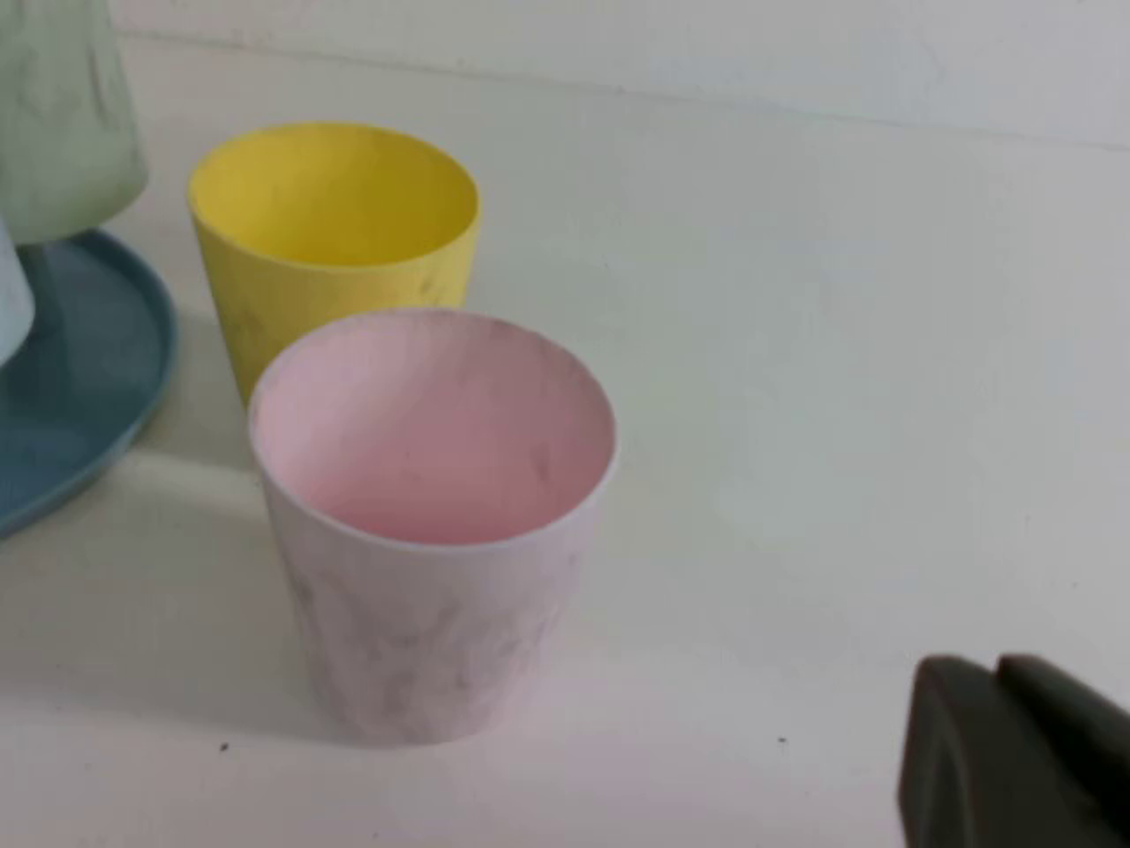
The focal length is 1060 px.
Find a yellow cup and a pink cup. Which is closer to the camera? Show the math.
Yellow cup: pixel (327, 221), depth ≈ 31.4 cm
Pink cup: pixel (433, 446), depth ≈ 25.9 cm
Compare the depths: 25.9 < 31.4
Closer to the camera: pink cup
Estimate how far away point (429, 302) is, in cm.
27.0
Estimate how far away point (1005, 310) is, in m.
0.43
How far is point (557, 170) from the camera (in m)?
0.47
